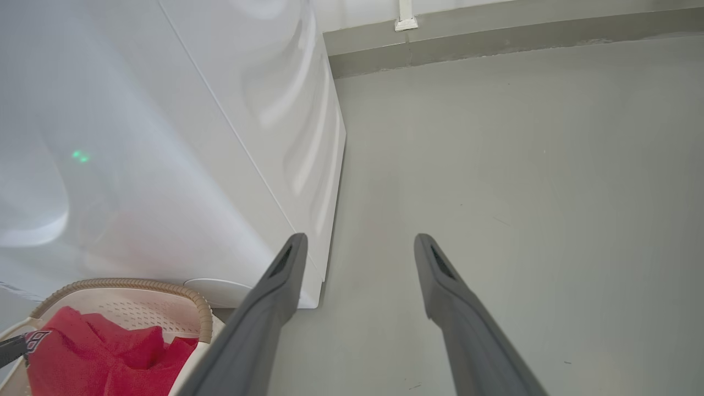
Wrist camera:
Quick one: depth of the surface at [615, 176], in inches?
19.9 in.
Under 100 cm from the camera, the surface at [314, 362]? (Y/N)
Y.
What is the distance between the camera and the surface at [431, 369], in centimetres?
36.5 cm.
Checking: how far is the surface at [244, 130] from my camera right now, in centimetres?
22.2 cm.
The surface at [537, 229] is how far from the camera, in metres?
0.467 m.
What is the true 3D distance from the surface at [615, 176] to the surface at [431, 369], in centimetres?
51.8 cm.
